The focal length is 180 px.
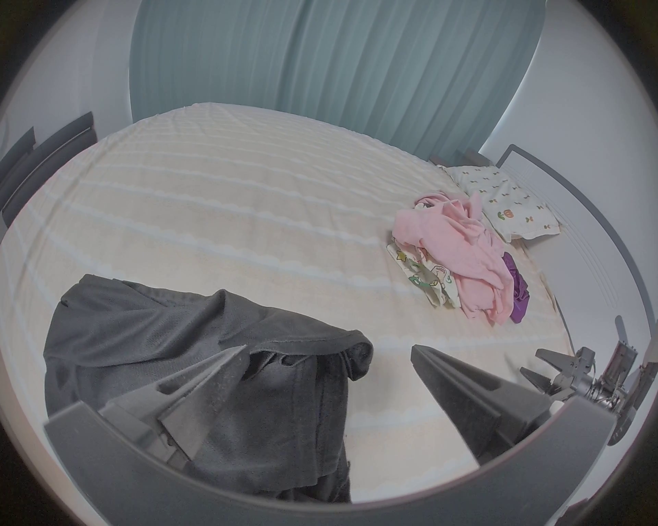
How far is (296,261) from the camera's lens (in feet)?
0.702

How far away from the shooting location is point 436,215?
0.236 m

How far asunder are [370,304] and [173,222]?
28.4cm

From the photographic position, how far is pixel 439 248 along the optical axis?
0.227 metres

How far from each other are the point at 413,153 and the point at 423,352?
1625 mm

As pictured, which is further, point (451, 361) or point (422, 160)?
point (422, 160)

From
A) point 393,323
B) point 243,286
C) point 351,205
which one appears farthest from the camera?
point 351,205

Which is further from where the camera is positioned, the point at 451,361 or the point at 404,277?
the point at 404,277

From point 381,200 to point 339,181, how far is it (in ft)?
0.341

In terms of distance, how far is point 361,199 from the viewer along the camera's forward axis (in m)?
0.353

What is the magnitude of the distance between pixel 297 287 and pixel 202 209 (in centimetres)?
18.6

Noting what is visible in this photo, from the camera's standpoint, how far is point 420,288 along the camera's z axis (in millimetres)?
243

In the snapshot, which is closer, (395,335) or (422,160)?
(395,335)

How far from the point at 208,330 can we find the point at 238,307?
0.106ft

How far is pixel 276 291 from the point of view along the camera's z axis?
183 mm

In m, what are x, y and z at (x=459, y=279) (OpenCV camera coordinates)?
(0.205, 0.026, 0.238)

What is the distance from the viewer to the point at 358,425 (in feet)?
0.401

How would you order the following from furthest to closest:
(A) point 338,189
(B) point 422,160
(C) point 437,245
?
(B) point 422,160 → (A) point 338,189 → (C) point 437,245

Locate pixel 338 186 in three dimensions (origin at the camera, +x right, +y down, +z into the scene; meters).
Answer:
(0.023, -0.164, 0.362)

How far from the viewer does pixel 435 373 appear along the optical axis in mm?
65

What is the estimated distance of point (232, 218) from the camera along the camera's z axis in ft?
0.743

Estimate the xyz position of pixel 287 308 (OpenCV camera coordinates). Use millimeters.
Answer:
(-41, 46, 176)

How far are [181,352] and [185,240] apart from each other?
140 mm
